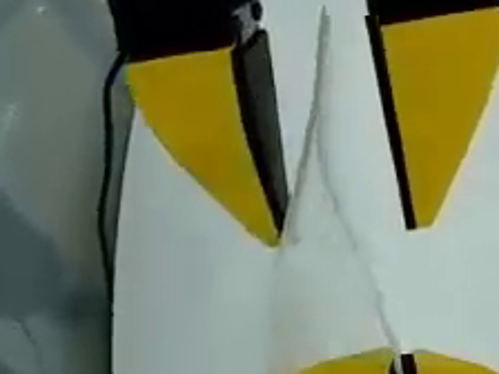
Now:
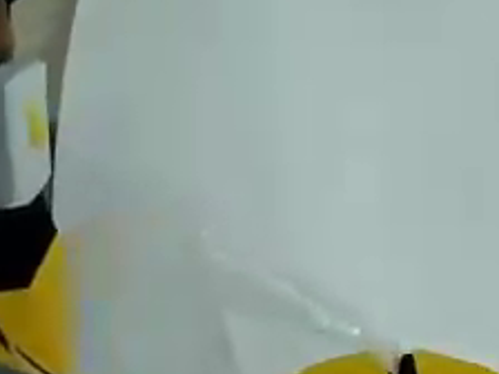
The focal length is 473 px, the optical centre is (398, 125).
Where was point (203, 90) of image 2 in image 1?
[302, 40]
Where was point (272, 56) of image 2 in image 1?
hidden
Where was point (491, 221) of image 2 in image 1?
out of view
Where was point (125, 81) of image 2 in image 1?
hidden
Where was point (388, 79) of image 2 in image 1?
hidden
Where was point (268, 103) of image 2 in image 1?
[366, 64]
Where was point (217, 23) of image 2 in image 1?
out of view
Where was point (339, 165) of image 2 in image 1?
hidden
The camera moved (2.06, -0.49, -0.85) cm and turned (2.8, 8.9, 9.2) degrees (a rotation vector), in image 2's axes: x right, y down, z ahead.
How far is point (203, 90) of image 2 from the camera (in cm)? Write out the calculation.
Same point in image 1: (302, 40)
Lens distortion: too large to triangulate
Depth ≈ 45.3 cm
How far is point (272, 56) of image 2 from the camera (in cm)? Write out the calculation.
Same point in image 1: hidden, so can't triangulate
Depth ≈ 50.9 cm
